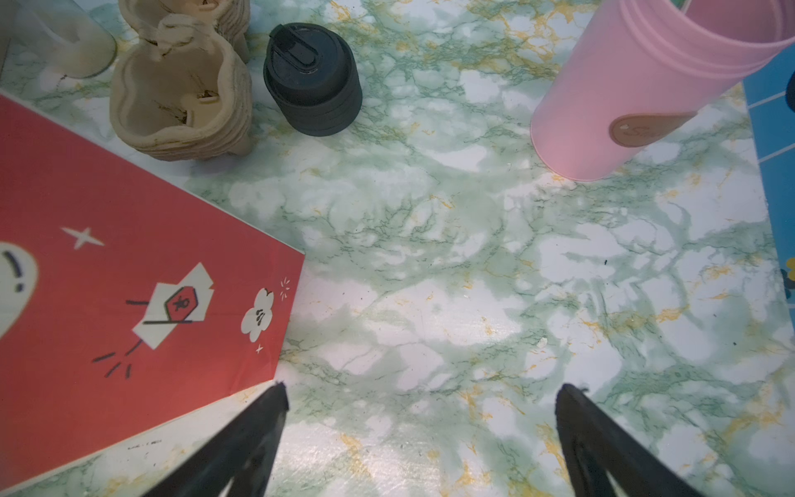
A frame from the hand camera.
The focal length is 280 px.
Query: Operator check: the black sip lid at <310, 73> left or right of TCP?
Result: left
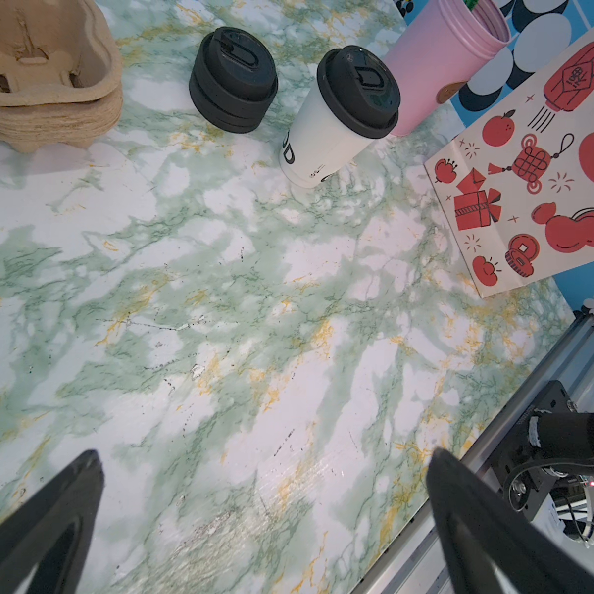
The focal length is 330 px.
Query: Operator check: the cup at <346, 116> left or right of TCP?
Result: right
